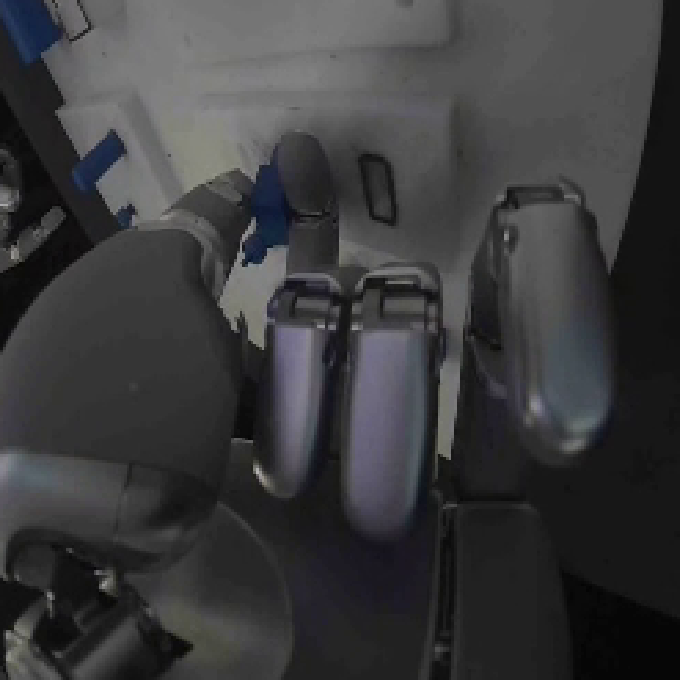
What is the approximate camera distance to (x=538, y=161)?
0.308 ft

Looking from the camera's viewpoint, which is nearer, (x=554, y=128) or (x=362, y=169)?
(x=554, y=128)

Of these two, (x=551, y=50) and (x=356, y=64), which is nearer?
(x=551, y=50)

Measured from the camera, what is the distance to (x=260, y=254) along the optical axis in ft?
0.613

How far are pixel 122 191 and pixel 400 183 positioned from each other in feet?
0.790

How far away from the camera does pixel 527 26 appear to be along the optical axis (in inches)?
2.80

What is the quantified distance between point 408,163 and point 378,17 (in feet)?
0.121

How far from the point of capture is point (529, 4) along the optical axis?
0.067 m

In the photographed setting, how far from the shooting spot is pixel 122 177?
0.766ft

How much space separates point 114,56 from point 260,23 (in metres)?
0.130

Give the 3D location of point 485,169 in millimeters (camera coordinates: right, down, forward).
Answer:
(45, -38, 105)

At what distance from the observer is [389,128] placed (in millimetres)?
103

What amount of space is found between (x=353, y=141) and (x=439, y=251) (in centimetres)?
4.1

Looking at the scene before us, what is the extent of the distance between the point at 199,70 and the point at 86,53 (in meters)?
0.120

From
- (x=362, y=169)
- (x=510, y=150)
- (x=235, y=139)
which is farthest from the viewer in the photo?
(x=235, y=139)

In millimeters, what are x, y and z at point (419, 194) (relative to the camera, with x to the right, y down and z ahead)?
(26, -35, 114)

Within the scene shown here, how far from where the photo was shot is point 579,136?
0.083 metres

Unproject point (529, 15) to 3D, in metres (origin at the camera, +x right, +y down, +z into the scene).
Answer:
(0.048, -0.056, 0.069)

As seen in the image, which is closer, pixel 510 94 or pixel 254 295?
pixel 510 94

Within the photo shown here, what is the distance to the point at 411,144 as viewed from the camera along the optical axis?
0.338 ft

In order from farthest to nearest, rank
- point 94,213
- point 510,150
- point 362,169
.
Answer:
point 94,213 > point 362,169 > point 510,150

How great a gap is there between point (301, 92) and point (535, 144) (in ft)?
0.255

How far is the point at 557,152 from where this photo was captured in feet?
0.292
